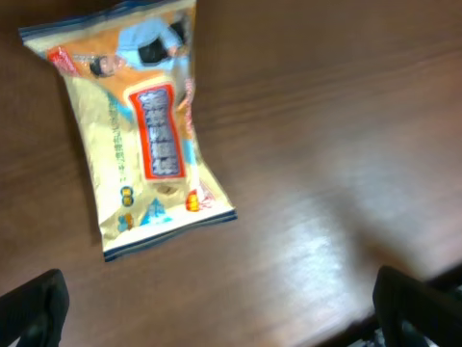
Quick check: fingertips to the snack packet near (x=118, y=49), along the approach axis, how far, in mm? 210
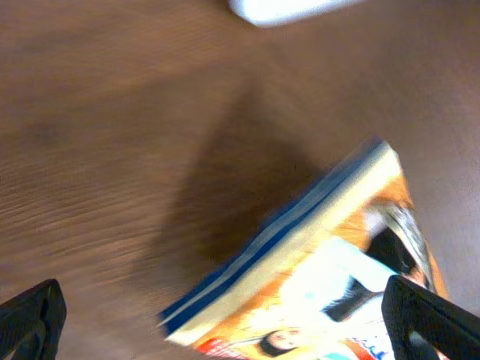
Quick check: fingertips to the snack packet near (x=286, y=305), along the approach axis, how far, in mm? 28
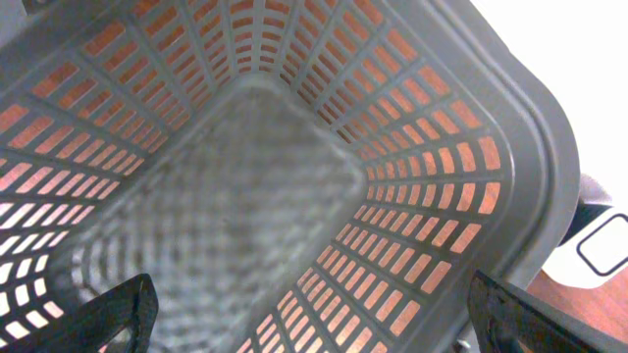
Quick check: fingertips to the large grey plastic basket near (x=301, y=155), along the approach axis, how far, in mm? 317
